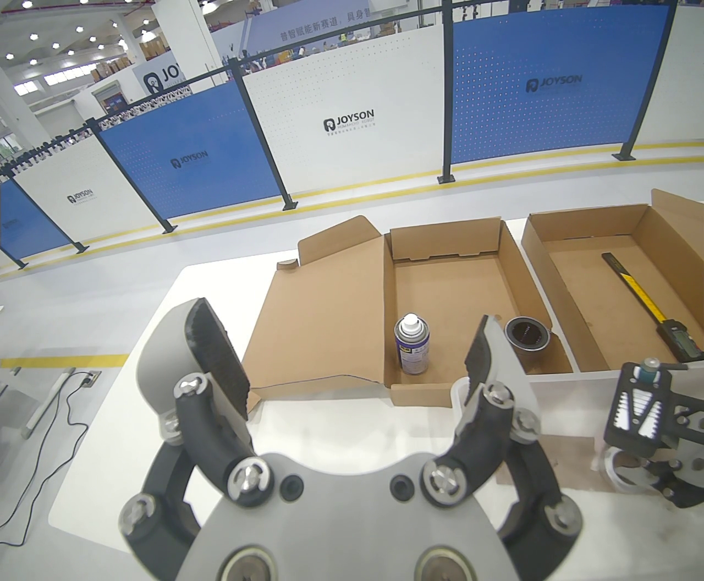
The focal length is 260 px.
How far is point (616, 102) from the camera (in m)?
1.710
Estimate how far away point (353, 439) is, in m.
0.354
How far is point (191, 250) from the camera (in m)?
2.383
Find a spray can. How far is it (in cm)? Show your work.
Location: (411, 344)
Edges: (396, 344), (429, 344)
Size in the image = 429 - 396 = 33 px
Actual size ≈ 4.1 cm
Distance = focal length · actual size / size in the image = 260 · 4.1 / 33 = 32.3 cm
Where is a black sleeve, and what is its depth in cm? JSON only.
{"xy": [528, 335], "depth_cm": 33.0}
